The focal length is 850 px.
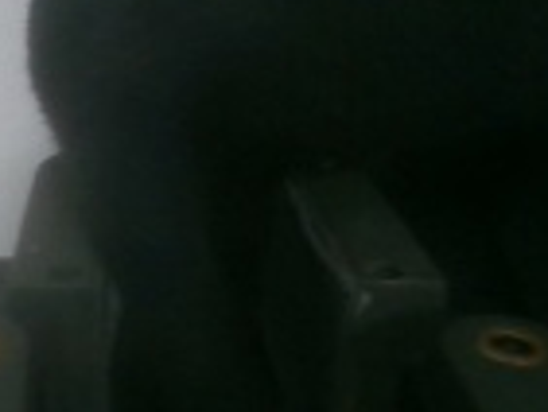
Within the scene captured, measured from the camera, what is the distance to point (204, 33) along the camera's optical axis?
10.9 cm

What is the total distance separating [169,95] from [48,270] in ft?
0.110

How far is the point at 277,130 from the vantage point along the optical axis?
0.363 ft

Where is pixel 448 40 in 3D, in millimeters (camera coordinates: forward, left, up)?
(127, -24, 24)

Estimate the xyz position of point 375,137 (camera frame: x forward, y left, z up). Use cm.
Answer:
(11.8, -1.3, 0.9)

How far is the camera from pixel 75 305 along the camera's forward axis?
0.259ft

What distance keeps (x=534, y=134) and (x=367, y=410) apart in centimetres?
6.5

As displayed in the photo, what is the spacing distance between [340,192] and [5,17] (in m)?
0.095

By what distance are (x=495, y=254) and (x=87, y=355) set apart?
0.067 meters

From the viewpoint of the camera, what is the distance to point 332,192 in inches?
3.88

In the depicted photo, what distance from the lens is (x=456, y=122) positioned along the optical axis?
0.125 meters

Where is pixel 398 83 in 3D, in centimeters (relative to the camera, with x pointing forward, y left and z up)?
(12.0, -1.6, 1.7)

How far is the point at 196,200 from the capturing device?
0.100 meters

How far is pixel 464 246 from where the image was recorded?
12.5cm

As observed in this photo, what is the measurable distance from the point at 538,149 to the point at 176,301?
0.068 m

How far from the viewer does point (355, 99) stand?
116 mm

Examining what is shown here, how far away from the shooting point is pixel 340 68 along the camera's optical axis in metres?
0.116

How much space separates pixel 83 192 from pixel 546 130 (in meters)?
0.071
